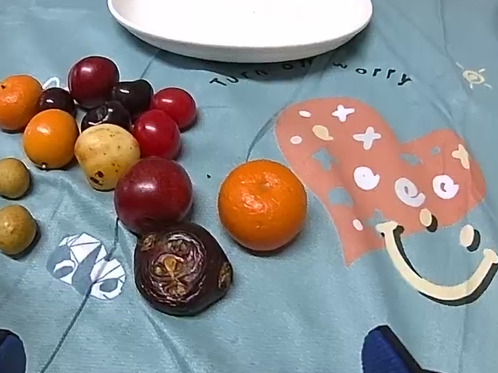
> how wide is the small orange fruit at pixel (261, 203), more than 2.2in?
no
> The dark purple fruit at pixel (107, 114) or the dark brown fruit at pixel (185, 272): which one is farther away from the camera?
Given the dark purple fruit at pixel (107, 114) and the dark brown fruit at pixel (185, 272), the farther one from the lens is the dark purple fruit.
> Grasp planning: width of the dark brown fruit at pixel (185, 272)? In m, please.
The real width of the dark brown fruit at pixel (185, 272) is roughly 0.045m.
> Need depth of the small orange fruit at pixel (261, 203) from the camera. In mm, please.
Along the camera's viewing axis, the small orange fruit at pixel (261, 203) is 193mm out.
